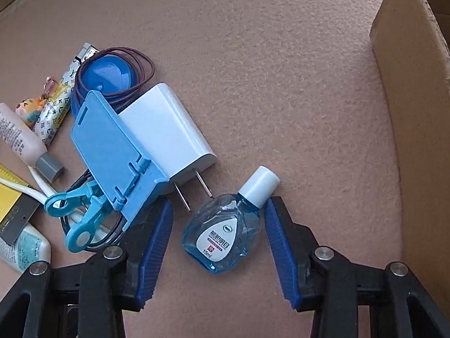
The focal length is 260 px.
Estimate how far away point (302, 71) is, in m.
0.135
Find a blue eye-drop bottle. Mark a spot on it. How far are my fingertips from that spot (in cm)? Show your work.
Where the fingertips would meet: at (219, 207), depth ≈ 12.9 cm
Blue eye-drop bottle: at (221, 233), depth ≈ 10.9 cm
Ahead = object depth − fingertip depth = 10.9 − 12.9 = -2.0 cm
Right of the fingertips ≈ 0.1 cm
Down from the fingertips ≈ 0.6 cm
Distance = √(ahead² + right² + down²) = √((-2.0)² + 0.1² + 0.6²) = 2.1 cm
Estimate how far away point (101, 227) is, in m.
0.128
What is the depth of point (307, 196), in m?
0.120
